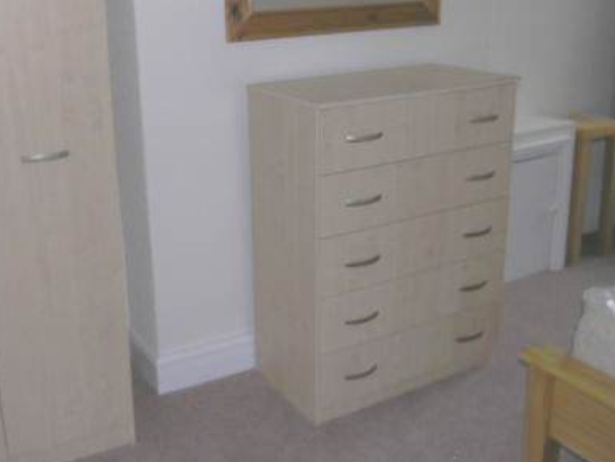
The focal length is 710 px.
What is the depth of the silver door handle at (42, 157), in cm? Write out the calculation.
Opposite edges: (21, 161), (70, 154)
Real span ≈ 13.1 cm
Span in the image = √((70 − 21)² + (161 − 154)²) = 49 px
Distance from the camera = focal length × real span ÷ span in the image = 710 × 13.1 ÷ 49 = 189.8 cm
